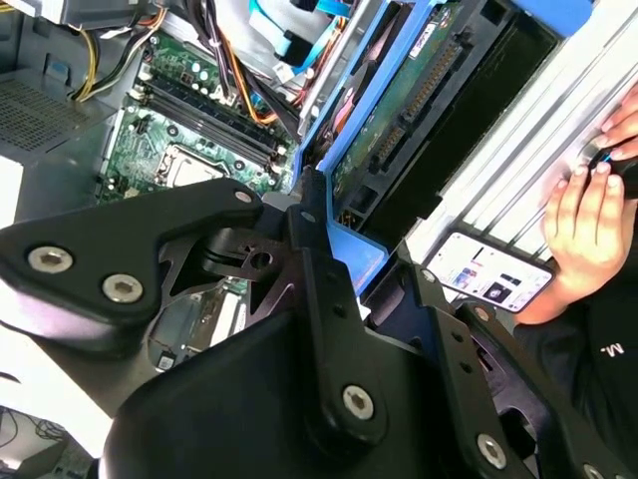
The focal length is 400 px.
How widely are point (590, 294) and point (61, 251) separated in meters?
0.657

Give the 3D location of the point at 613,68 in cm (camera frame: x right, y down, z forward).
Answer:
(29.0, -16.5, 38.3)

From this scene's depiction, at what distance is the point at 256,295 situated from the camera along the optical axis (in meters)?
0.113

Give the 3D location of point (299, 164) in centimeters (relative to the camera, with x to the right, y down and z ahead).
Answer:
(-1.0, -3.9, 21.6)

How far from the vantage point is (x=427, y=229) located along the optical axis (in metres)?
0.480

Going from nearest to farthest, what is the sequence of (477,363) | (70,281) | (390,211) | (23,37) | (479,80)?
1. (70,281)
2. (477,363)
3. (479,80)
4. (390,211)
5. (23,37)

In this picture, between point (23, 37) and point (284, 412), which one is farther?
point (23, 37)

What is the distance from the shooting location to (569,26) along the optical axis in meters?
0.105

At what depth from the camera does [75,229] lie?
0.246 ft

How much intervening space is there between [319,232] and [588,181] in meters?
0.420

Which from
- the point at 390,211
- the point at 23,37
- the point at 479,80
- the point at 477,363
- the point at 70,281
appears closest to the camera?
the point at 70,281

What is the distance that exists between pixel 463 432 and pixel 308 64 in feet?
1.042

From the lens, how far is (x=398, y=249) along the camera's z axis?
146 mm

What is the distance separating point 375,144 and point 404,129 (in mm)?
11

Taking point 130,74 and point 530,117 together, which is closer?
point 130,74

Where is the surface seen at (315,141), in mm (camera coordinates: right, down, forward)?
(-1, -52, 215)

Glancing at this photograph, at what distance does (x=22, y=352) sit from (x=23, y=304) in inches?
0.41

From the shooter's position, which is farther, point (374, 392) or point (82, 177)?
point (82, 177)

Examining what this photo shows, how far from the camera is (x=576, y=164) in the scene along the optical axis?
0.431 m

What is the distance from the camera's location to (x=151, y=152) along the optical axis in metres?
0.415

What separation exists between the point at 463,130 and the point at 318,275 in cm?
7.0

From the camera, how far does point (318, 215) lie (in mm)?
125

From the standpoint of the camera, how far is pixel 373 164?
0.134 metres
